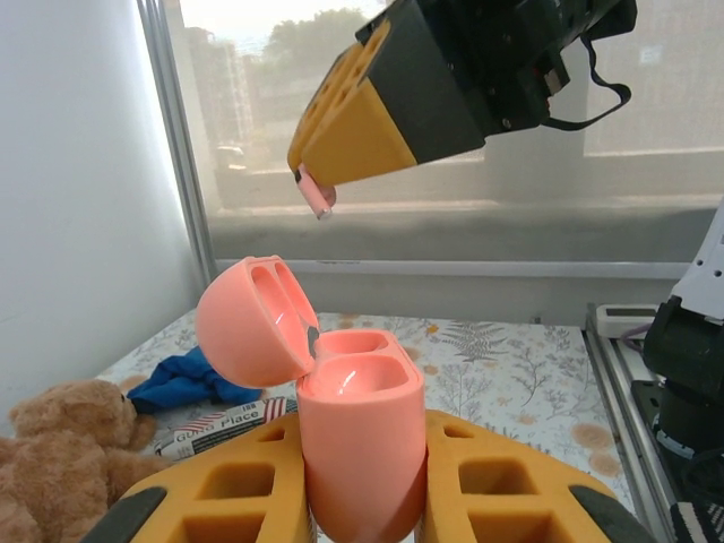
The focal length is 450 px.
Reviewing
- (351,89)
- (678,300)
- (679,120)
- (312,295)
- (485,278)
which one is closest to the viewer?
(351,89)

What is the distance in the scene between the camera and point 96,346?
721 mm

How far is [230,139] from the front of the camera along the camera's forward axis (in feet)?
2.854

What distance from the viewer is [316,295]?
0.942 meters

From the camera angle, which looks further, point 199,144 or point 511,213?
point 199,144

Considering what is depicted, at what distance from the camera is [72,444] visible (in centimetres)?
41.9

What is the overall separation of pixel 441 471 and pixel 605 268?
0.796 meters

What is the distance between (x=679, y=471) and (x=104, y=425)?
1.830 feet

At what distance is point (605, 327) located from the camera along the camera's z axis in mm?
643

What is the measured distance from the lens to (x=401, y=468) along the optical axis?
0.223ft

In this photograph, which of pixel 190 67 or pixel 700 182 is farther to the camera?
pixel 190 67

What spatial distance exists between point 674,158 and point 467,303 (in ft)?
1.320

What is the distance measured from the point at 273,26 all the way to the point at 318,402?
847 millimetres

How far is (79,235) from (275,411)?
43.9cm

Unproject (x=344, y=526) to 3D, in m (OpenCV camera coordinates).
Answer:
(-0.002, 0.040, 0.069)

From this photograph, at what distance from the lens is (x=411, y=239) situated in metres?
0.845

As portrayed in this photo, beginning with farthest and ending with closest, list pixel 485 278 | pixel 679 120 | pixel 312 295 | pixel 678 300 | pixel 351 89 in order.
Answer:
pixel 312 295, pixel 485 278, pixel 679 120, pixel 678 300, pixel 351 89

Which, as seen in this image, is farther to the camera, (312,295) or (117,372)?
(312,295)

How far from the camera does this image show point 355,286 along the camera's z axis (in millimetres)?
910

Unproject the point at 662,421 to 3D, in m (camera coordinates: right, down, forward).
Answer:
(0.301, 0.148, 0.435)

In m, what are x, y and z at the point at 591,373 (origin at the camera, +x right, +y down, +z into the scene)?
(0.302, 0.132, 0.571)

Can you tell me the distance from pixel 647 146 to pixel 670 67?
0.112 metres

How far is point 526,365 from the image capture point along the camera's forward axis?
600 mm
